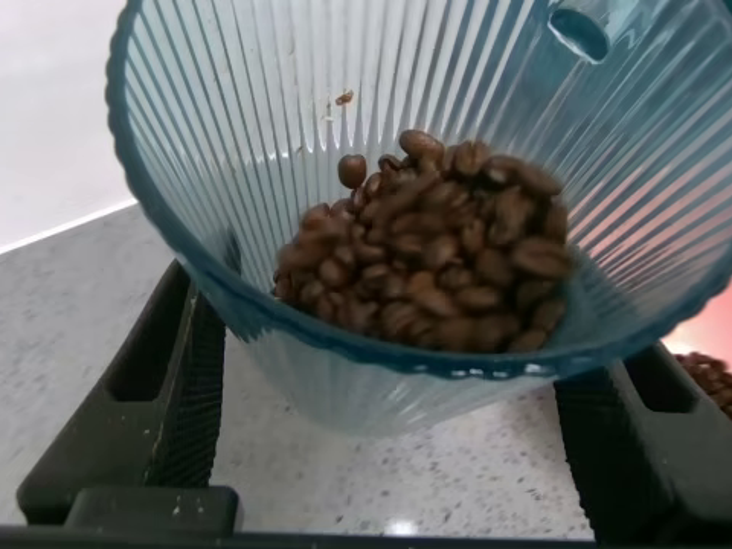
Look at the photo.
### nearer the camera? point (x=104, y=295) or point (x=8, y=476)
Point (x=8, y=476)

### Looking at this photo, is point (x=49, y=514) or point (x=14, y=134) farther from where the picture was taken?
Point (x=14, y=134)

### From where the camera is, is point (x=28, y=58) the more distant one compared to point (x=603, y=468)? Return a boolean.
True

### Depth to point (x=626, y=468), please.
8.2 centimeters

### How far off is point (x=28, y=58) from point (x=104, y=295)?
15.4 centimeters

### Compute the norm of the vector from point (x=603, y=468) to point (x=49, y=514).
8.8 centimeters

